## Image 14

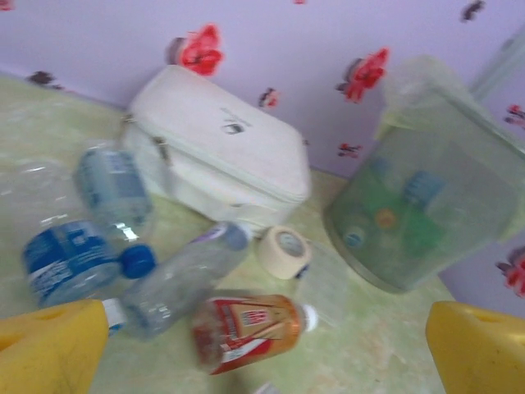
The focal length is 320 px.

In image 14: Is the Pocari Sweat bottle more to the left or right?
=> left
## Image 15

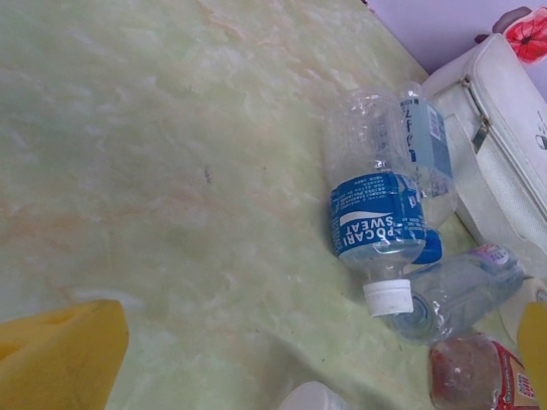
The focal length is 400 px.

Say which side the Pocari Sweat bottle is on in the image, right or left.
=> right
